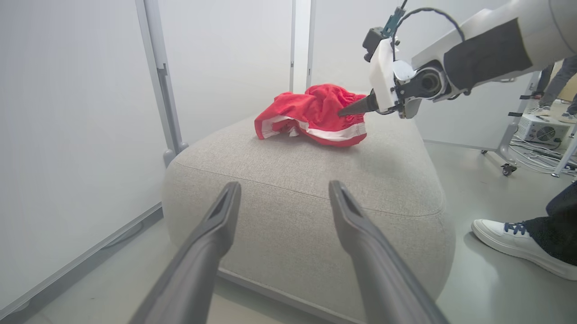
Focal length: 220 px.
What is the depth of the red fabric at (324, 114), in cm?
41.2
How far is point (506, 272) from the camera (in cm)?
56.1
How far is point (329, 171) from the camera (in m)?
0.361
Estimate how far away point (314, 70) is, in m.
1.394
